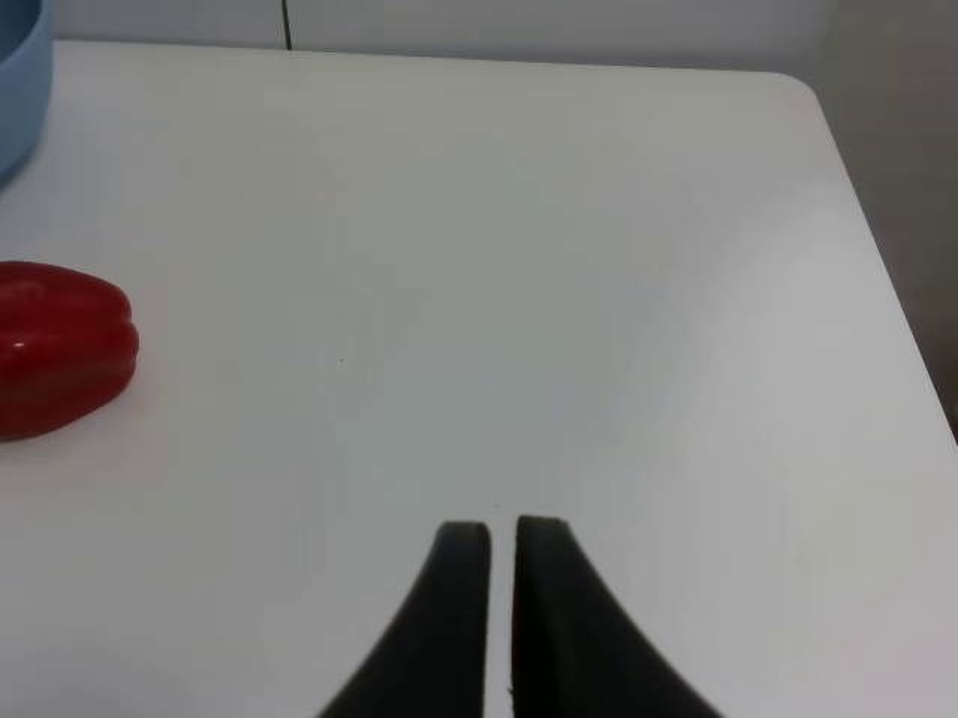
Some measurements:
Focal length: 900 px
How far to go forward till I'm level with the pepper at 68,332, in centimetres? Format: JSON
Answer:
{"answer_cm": 27.0}
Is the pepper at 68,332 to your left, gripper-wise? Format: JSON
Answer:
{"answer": true}
